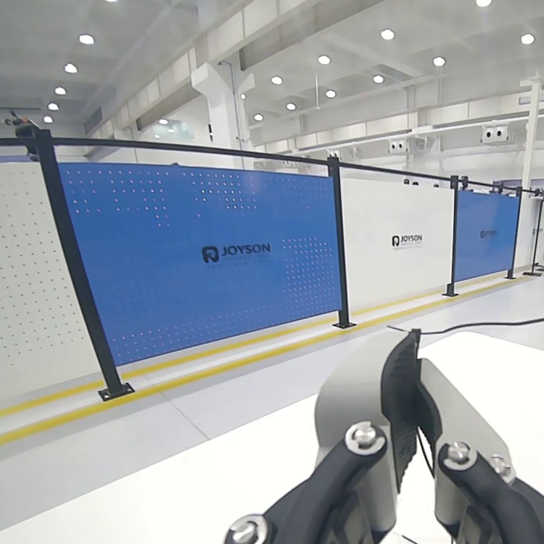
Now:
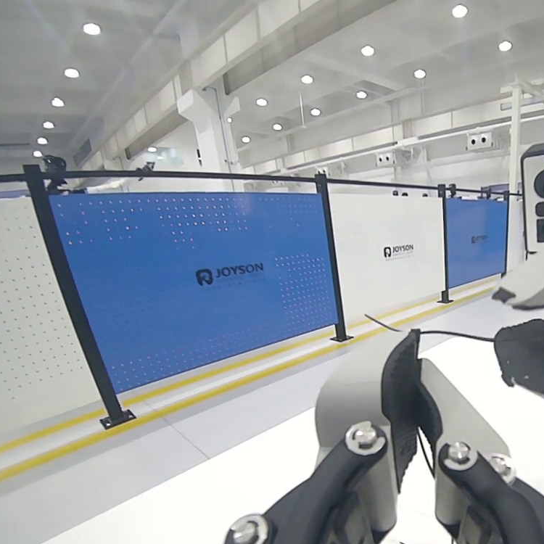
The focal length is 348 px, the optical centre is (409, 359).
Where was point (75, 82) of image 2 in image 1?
[89, 48]
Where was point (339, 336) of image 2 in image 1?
[342, 323]
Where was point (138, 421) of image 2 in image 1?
[136, 394]
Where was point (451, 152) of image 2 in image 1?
[465, 144]
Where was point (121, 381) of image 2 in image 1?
[121, 354]
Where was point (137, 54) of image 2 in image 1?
[154, 23]
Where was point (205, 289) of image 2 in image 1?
[210, 267]
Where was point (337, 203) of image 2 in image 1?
[348, 188]
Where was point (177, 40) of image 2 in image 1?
[195, 12]
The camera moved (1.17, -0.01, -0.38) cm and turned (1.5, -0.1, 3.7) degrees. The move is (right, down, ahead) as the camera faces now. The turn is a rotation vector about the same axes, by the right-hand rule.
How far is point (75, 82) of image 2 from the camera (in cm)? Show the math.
Same point in image 1: (89, 48)
Lens distortion: too large to triangulate
Estimated depth ~ 391.1 cm
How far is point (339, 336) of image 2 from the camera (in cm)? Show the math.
Same point in image 1: (342, 323)
Lens distortion: small
Without the rotation = (342, 323) rotated by (-1.5, 0.1, -3.7) degrees = (341, 337)
Parallax in x = 341 - 339 = 2 px, too small to triangulate
Estimated depth ~ 264.2 cm
